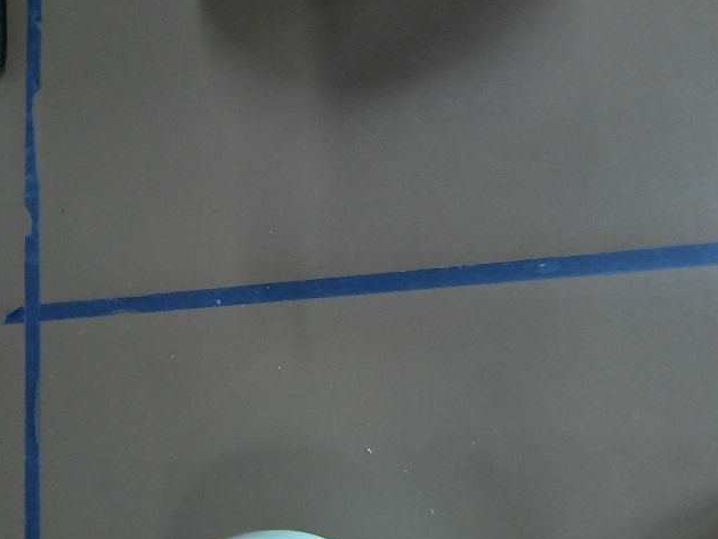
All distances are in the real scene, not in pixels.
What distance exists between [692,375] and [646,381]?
0.019m

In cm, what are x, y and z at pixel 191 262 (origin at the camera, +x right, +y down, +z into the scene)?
(-9.0, -0.4, 28.5)

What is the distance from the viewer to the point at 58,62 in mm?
314

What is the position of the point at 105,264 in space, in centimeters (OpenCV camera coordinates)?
(-14.1, -0.3, 29.5)

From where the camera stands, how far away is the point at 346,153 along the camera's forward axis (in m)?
0.274

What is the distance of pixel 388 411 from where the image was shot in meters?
0.258

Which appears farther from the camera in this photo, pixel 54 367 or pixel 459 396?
pixel 54 367

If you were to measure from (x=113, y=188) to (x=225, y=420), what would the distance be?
14.4 centimetres

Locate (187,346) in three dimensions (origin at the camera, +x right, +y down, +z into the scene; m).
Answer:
(-0.091, 0.041, 0.281)

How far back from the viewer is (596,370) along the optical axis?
242 millimetres

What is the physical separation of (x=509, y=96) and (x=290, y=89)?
0.114m

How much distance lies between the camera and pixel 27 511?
11.42 inches

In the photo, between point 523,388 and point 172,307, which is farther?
point 172,307

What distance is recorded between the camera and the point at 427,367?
25.6 cm

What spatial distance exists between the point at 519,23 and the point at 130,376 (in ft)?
0.897

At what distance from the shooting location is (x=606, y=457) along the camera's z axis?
0.238 meters

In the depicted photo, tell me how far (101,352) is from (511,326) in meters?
0.219

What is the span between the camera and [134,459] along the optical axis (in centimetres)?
28.1

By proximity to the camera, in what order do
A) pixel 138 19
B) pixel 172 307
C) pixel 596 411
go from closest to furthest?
pixel 596 411, pixel 172 307, pixel 138 19

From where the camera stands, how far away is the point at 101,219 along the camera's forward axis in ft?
0.978

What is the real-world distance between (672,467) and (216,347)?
0.224 m

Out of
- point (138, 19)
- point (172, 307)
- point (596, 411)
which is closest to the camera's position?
point (596, 411)

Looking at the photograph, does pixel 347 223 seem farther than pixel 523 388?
Yes
